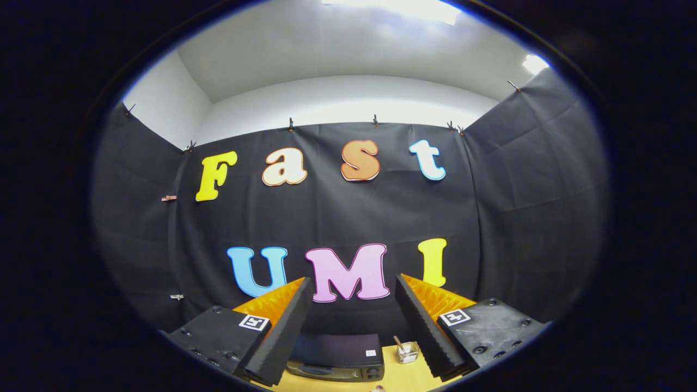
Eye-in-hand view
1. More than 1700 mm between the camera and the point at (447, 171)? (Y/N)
N
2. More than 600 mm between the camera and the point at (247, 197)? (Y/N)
Y
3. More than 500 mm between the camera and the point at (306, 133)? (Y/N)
Y
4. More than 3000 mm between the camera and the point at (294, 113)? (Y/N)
N
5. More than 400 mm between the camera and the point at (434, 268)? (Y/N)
Y
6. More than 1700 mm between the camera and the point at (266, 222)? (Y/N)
N
